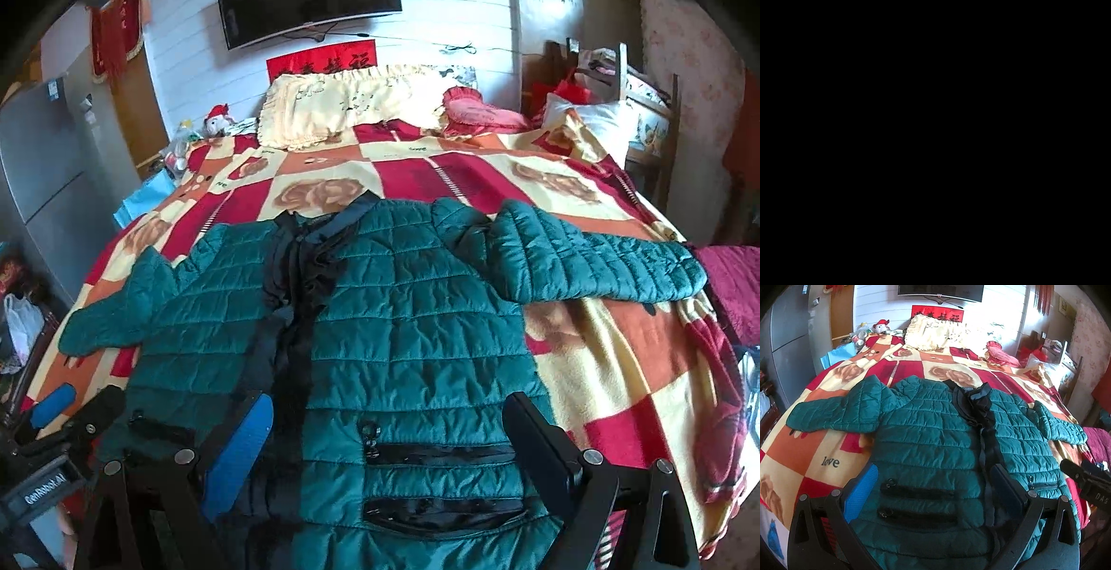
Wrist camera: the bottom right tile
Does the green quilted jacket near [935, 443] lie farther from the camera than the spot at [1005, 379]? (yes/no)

No.

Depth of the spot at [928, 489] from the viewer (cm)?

The spot at [928, 489] sits about 18.5 cm away.

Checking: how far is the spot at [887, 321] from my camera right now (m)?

The camera is 0.924 m from the spot at [887, 321].

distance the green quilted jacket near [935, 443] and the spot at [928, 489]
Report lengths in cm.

roughly 8.9 cm

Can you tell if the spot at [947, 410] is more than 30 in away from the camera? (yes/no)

No.

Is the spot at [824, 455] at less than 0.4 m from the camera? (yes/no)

Yes.

